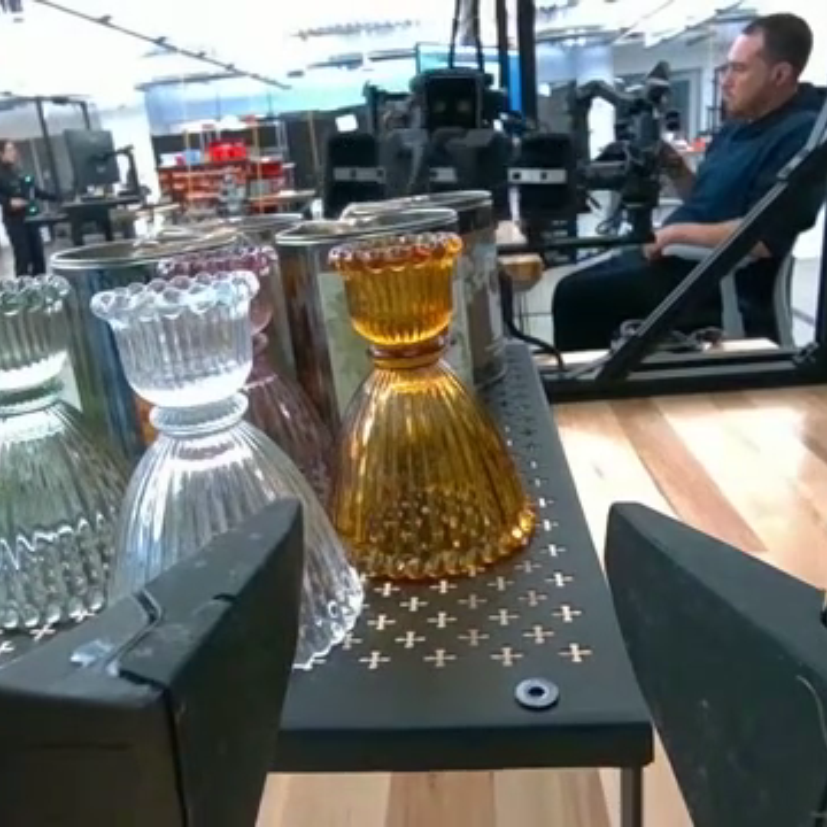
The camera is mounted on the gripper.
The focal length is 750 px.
> Measure the sideways offset of the amber holder at (428,414) from the jaws. (in centimeters)
left by 0.2
> Question for the scene: gripper goes 5.6 cm ahead in its facing direction — is the amber holder at (428,414) still beyond it?
yes
